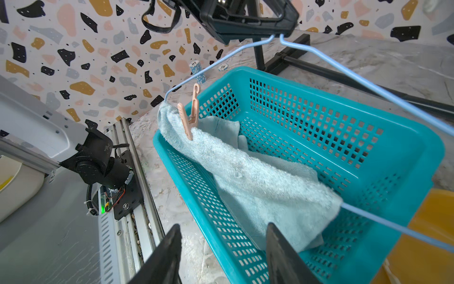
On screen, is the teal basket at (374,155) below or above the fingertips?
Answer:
above
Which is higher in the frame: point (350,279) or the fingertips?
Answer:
the fingertips
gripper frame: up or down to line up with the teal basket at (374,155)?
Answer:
down
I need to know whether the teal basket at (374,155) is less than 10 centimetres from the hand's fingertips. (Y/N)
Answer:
N
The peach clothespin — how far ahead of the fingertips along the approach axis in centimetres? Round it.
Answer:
about 16 centimetres
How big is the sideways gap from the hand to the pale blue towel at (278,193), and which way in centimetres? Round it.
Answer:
right: 5 centimetres
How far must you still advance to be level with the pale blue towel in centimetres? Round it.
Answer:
about 6 centimetres
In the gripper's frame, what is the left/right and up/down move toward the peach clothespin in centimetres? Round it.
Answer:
left: 5 centimetres, then up: 0 centimetres
